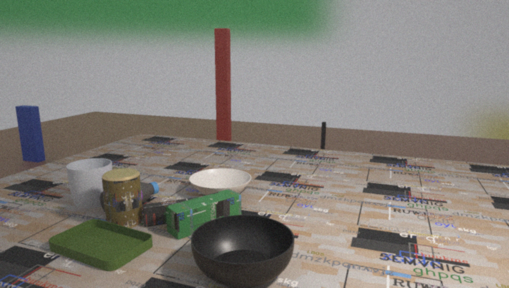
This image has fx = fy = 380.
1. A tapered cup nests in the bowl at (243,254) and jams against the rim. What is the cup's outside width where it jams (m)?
0.162 m.
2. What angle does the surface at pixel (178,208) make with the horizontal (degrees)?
0°.
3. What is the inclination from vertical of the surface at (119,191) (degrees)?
0°.
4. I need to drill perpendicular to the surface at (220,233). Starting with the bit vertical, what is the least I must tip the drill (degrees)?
70°.
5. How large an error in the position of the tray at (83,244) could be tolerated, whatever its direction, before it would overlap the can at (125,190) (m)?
0.005 m.
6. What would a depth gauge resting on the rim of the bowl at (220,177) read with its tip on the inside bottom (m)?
0.041 m.
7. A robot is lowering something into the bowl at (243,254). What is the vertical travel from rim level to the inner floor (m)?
0.056 m.
